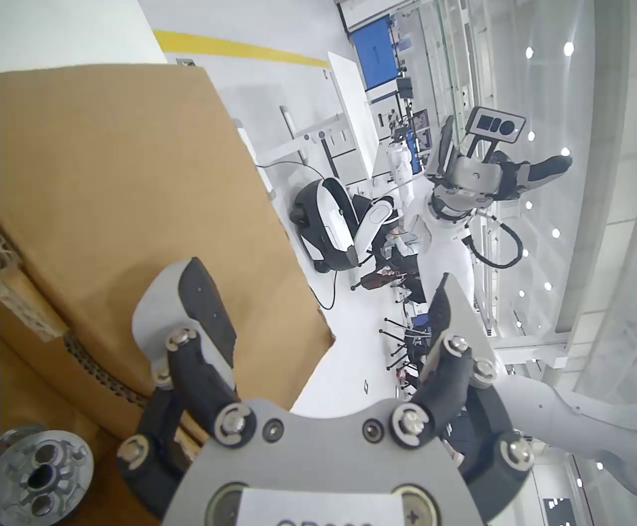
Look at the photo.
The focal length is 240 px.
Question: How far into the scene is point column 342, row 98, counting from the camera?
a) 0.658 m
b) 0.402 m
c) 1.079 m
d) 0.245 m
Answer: c

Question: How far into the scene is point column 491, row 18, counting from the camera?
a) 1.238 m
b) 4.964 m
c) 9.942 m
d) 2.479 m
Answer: b

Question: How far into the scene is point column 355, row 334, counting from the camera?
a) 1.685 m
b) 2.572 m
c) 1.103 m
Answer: b

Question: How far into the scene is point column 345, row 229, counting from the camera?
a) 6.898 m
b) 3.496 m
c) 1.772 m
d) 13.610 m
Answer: c

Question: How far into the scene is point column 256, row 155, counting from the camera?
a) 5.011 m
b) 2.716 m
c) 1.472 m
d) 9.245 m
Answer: c

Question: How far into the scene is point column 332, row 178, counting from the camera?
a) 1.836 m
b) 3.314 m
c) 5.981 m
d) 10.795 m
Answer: a

